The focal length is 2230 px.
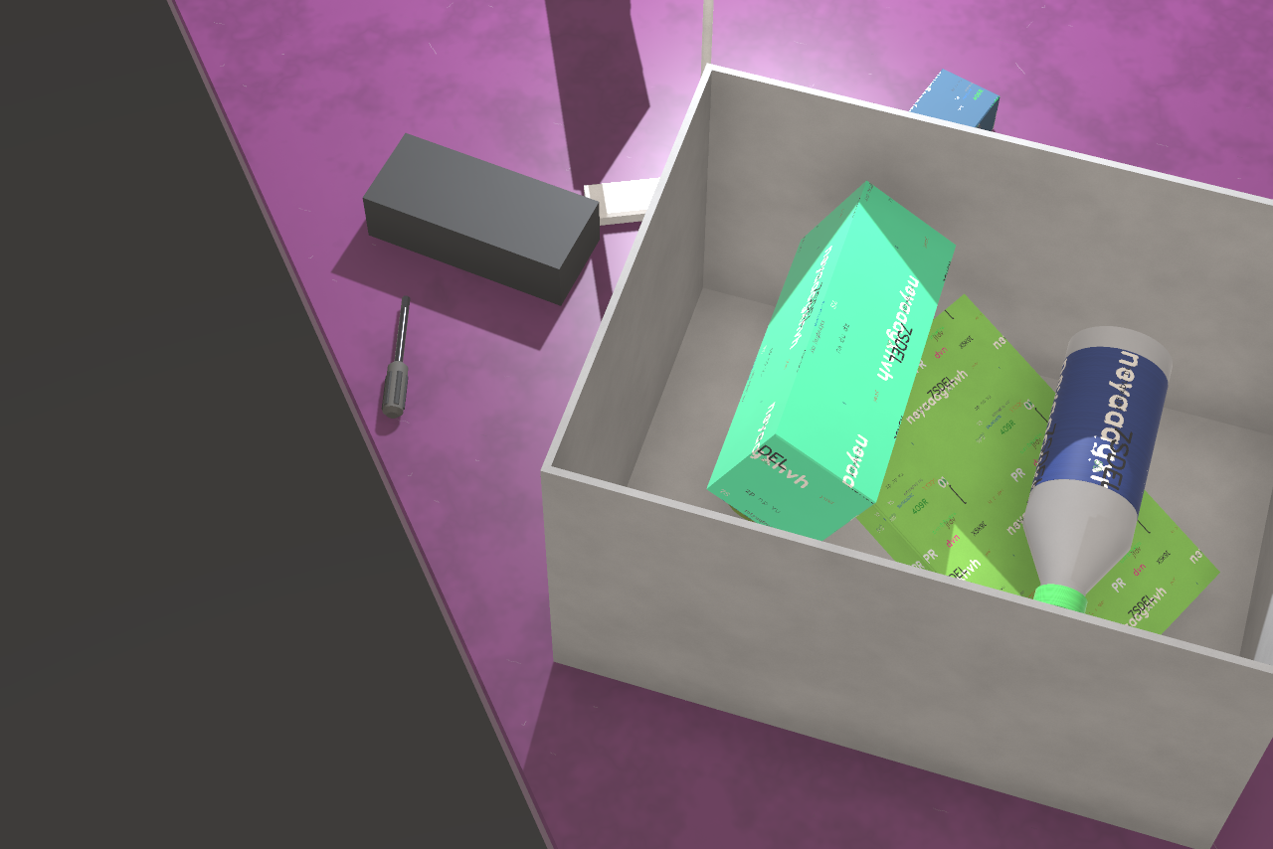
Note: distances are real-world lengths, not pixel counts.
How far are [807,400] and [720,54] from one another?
486 mm

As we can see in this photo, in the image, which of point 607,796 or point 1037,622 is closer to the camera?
point 1037,622

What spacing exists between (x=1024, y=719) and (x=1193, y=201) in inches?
12.42

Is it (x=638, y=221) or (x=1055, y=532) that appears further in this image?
(x=638, y=221)

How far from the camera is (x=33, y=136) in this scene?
249.9cm

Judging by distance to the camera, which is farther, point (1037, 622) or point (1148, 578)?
point (1148, 578)

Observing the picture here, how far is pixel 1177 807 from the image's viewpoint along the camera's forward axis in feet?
4.118

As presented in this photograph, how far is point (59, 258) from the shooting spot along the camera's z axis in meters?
2.405

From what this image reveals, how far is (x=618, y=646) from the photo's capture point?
131.1cm

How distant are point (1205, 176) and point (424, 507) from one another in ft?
1.961

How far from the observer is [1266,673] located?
43.63 inches

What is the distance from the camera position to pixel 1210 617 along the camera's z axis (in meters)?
1.368

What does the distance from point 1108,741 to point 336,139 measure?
70.2 cm

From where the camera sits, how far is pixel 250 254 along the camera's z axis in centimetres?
240.8

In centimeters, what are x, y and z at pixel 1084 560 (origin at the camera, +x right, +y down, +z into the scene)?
(25.5, 7.7, 126.9)

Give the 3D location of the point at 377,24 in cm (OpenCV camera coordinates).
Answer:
(-19.1, -29.4, 164.0)

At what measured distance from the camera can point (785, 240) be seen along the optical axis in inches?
56.48
